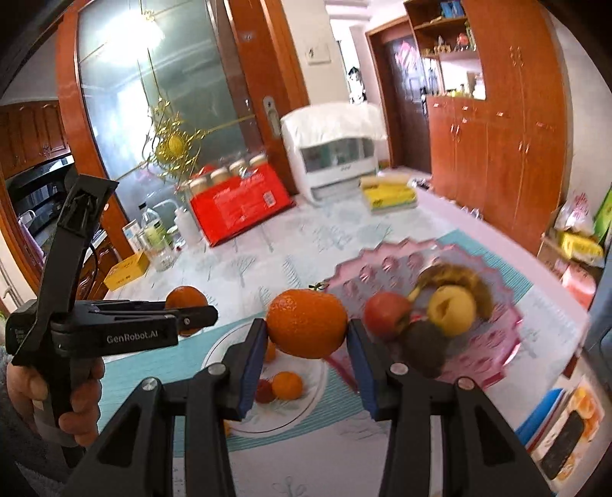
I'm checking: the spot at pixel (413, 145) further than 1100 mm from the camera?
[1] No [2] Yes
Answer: [2]
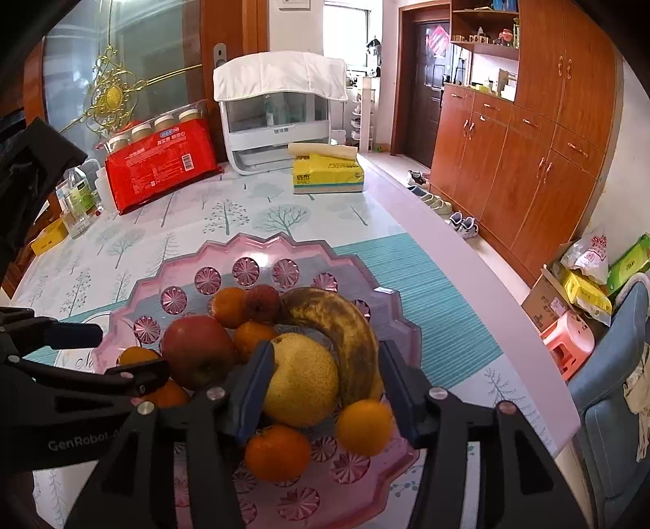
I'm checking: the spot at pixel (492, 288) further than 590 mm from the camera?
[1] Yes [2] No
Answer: [2]
